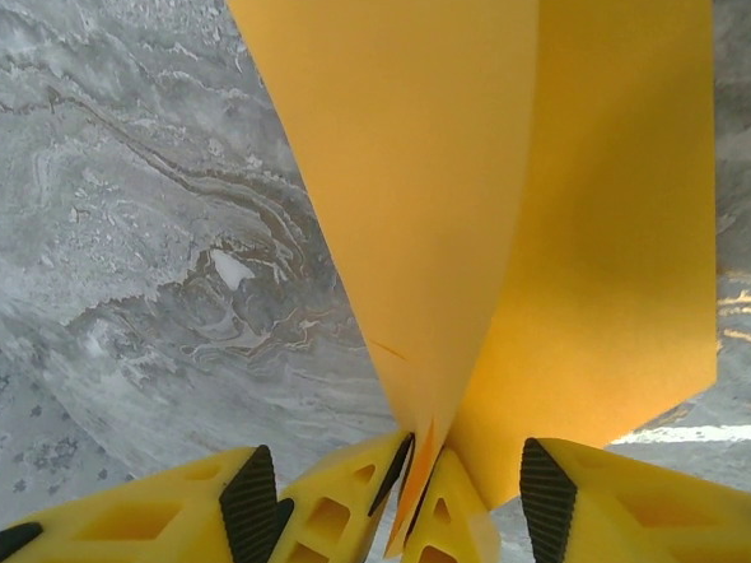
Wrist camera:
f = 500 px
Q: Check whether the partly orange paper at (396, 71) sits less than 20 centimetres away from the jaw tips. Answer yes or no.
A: Yes
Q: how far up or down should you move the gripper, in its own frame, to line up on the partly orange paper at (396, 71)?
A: 6.6 centimetres up
